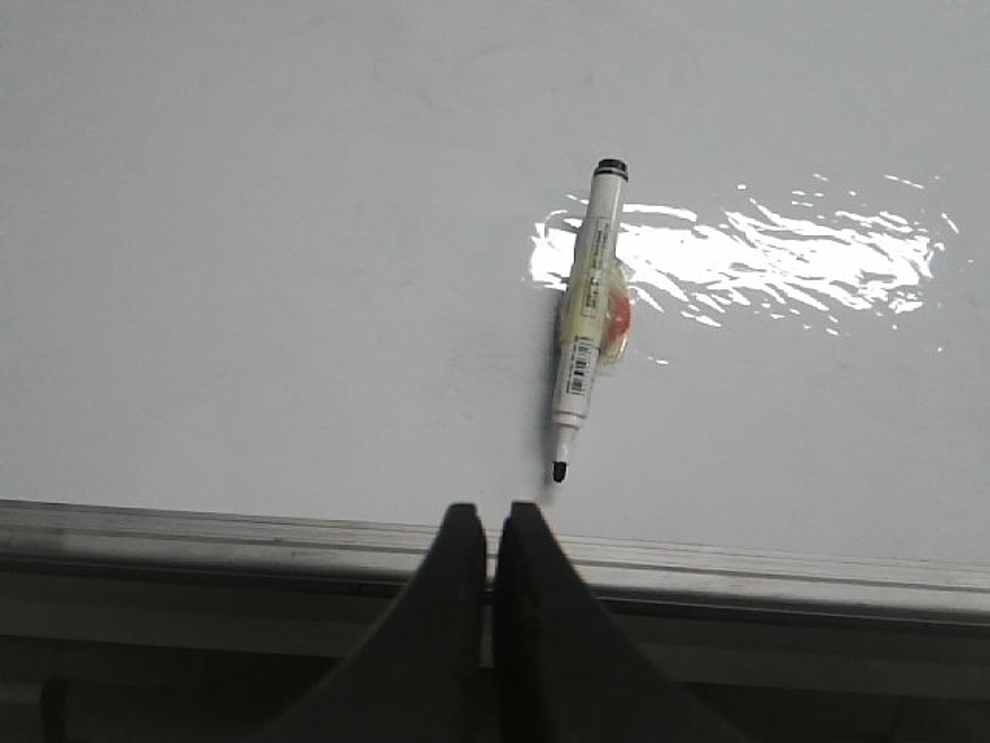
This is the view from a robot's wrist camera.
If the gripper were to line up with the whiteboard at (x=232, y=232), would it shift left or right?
left
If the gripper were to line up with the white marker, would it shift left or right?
right
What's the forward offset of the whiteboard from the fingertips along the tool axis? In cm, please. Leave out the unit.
23
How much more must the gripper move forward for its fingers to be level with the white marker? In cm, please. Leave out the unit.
19
